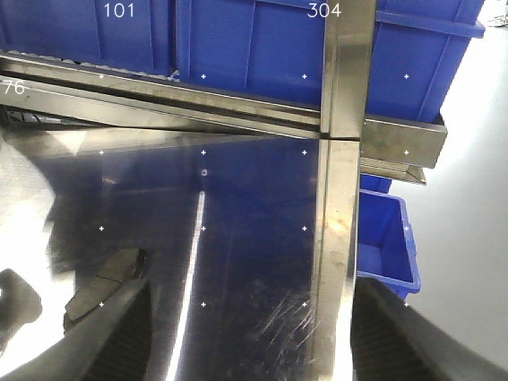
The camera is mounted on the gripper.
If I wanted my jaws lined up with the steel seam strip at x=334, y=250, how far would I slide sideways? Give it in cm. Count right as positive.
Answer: +9.2
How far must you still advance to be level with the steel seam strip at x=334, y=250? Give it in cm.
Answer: 31.6
